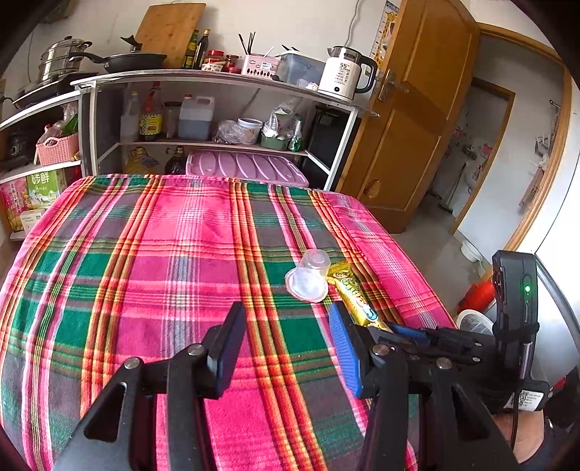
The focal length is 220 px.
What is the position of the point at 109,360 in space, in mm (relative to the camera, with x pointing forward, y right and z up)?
(112, -134, -84)

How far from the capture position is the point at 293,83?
794mm

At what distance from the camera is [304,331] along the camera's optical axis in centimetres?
18.9

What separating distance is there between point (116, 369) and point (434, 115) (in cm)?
156.0

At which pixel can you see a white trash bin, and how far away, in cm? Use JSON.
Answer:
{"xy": [471, 322], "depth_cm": 34.1}

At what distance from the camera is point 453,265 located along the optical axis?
152.4 centimetres

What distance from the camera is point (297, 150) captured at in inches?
43.49

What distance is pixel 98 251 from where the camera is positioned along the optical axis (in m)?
0.180

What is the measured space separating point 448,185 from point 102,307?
3.944m

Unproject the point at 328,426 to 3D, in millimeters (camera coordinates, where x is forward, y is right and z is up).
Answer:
(124, 31, -131)

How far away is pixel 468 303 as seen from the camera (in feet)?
3.111

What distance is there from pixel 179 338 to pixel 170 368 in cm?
10.4

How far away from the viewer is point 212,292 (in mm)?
194

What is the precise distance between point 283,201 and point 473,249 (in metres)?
2.455

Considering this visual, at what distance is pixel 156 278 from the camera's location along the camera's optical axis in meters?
0.185

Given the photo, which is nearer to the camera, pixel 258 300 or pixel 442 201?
pixel 258 300

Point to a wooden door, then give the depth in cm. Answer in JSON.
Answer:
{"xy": [416, 108], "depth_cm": 87.1}

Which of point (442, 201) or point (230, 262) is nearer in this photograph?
point (230, 262)

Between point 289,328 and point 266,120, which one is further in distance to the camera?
point 266,120
